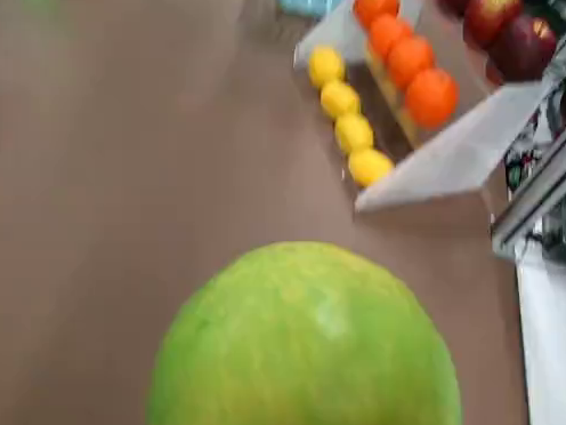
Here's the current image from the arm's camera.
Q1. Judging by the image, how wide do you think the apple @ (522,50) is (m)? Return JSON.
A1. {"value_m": 0.074}

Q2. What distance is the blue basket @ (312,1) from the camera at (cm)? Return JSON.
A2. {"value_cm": 86.8}

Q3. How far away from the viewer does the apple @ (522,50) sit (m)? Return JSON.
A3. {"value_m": 0.542}

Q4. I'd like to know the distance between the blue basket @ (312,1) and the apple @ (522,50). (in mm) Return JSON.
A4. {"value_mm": 500}

